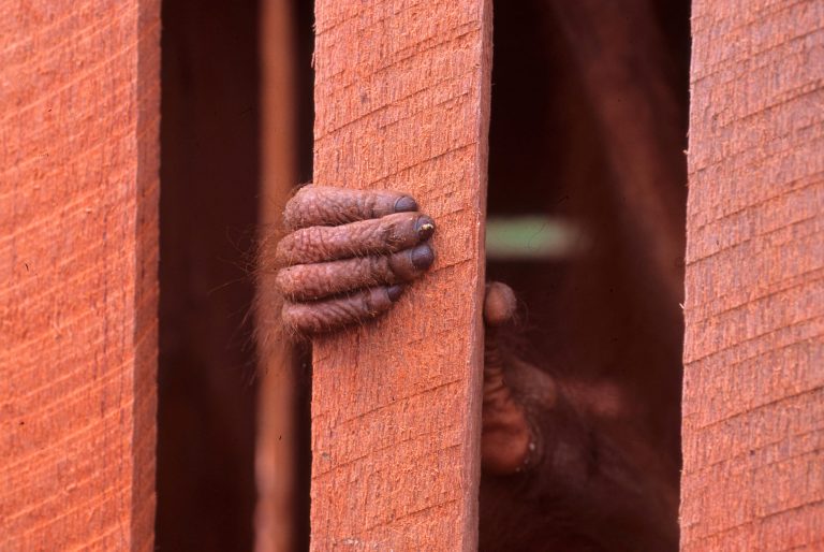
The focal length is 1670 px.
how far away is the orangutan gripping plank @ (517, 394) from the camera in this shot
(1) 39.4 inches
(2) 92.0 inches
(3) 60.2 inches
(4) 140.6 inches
(1) 39.4 inches
